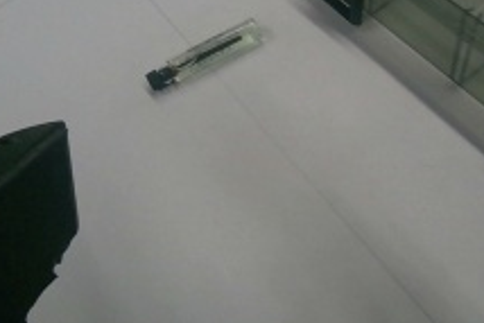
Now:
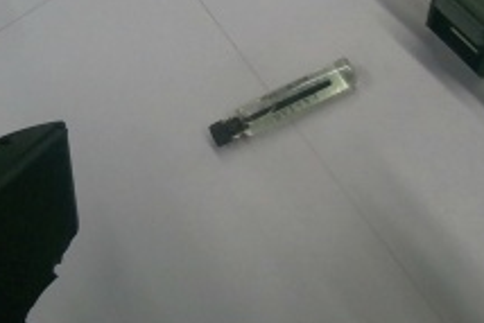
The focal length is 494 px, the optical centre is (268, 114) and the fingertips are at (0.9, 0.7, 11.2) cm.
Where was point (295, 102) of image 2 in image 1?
[213, 54]
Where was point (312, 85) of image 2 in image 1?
[226, 40]
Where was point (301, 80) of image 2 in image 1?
[218, 35]
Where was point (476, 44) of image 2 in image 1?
out of view
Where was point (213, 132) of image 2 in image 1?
[149, 79]
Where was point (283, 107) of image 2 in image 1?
[205, 57]
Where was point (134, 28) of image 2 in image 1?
[88, 11]
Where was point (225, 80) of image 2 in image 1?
[159, 42]
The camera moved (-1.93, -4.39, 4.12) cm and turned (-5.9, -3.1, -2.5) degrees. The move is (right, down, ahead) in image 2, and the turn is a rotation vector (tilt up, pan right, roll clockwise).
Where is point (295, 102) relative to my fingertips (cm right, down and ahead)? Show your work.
Same point in image 1: (213, 54)
Lens distortion: small
Without the rotation = (213, 54) rotated by (5.9, 3.1, 2.5) degrees = (243, 0)
Parallax in y = 0 − 102 = -102 px
Pixels from centre = 0 − 114 = -114 px
Depth = (focal length × move down − pixels from centre × move ahead) / parallax = (494 × (-4.39) − (-114) × 4.12) / (-102) = (-2168.66 − (-469.68)) / (-102) = -1698.98 / (-102) = 16.7 cm
Right of the camera = (x − centre x) × depth / focal length = (295 − 268) × 16.7 / 494 = 0.9 cm
Down from the camera = (y − centre y) × depth / focal length = (102 − 114) × 16.7 / 494 = -0.4 cm
Offset = (right, down, depth) − fingertips = (0.9, -0.4, 16.7) − (0.9, 0.7, 11.2) = (0.0, -1.1, 5.5) cm
Between the fingers? no
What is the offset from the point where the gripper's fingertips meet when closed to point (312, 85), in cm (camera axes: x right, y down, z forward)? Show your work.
Same point in image 1: (226, 40)
Lens distortion: small
Without the rotation = (226, 40) rotated by (5.9, 3.1, 2.5) degrees = (257, -14)
Parallax in y = -14 − 85 = -99 px
Pixels from centre = -14 − 114 = -128 px
Depth = (focal length × move down − pixels from centre × move ahead) / parallax = (494 × (-4.39) − (-128) × 4.12) / (-99) = (-2168.66 − (-527.36)) / (-99) = -1641.3 / (-99) = 16.6 cm
Right of the camera = (x − centre x) × depth / focal length = (312 − 268) × 16.6 / 494 = 1.5 cm
Down from the camera = (y − centre y) × depth / focal length = (85 − 114) × 16.6 / 494 = -1.0 cm
Offset = (right, down, depth) − fingertips = (1.5, -1.0, 16.6) − (0.9, 0.7, 11.2) = (0.6, -1.7, 5.4) cm
Between the fingers? no
